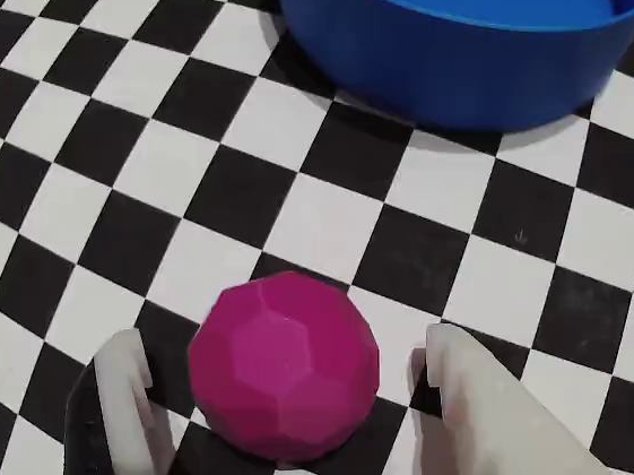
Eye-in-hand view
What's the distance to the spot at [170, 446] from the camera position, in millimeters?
120
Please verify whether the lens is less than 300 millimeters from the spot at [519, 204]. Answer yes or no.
yes
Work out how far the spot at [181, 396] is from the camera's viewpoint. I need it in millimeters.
124
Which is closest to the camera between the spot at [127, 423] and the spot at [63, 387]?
spot at [127, 423]
